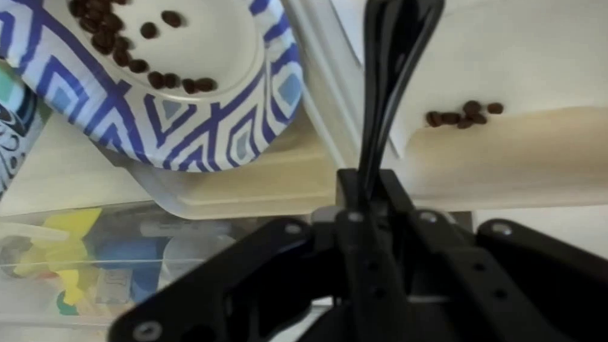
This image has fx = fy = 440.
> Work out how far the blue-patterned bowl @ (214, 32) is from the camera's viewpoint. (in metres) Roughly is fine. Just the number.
0.22
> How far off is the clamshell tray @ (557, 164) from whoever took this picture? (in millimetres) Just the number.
225
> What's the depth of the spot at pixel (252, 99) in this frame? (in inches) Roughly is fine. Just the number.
9
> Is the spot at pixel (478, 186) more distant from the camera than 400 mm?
No.
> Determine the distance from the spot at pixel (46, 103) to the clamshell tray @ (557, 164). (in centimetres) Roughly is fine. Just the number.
26
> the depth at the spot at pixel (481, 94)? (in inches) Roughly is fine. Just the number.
9
